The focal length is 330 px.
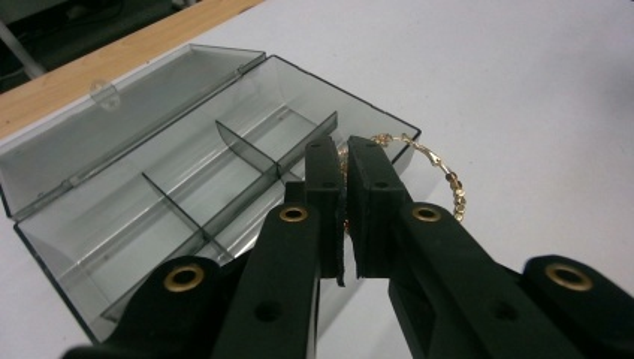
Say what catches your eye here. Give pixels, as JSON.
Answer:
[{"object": "bracelet", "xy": [440, 175]}]

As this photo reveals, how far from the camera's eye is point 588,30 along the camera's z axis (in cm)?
32.5

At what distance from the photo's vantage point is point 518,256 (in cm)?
19.0

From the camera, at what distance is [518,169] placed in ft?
0.744

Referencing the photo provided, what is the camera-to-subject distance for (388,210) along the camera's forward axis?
83 millimetres

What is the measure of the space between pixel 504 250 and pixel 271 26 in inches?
12.11

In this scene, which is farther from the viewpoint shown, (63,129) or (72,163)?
(63,129)

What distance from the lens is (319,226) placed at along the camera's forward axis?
0.239 ft

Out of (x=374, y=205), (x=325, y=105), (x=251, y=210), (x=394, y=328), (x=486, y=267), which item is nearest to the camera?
(x=486, y=267)

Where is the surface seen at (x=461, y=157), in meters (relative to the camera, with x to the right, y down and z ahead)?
(0.105, -0.016, 0.235)

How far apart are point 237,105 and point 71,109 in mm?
156

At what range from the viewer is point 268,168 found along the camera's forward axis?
0.215 metres

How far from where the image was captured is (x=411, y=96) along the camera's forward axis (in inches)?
10.87

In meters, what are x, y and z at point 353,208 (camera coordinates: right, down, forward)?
(0.010, 0.008, 0.093)

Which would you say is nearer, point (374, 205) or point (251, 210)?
point (374, 205)

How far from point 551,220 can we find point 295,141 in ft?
0.586

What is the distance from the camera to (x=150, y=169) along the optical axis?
0.694 feet

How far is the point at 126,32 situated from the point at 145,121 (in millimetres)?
1732
